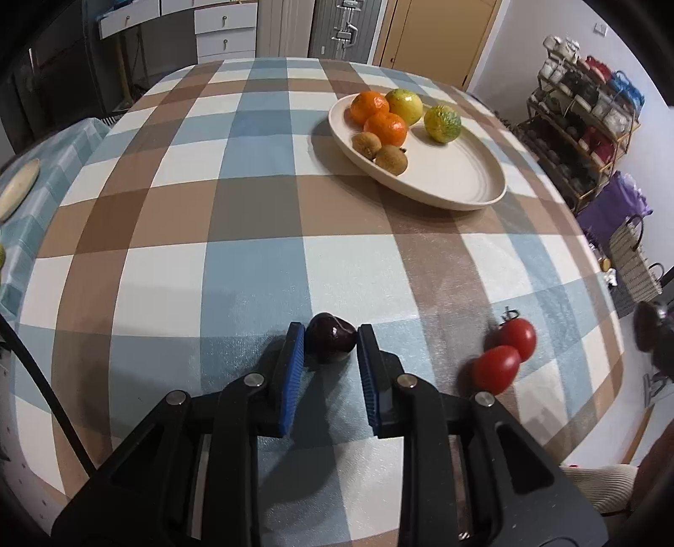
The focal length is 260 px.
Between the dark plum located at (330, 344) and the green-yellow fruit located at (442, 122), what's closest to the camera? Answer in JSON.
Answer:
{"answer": "dark plum"}
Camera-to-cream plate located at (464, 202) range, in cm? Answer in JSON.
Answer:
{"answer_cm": 19.3}
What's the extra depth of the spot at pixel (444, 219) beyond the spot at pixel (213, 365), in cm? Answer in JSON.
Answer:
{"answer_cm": 9.0}
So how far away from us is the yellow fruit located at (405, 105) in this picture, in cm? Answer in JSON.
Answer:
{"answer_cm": 25.7}
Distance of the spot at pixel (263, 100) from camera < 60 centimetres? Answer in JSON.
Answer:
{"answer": true}
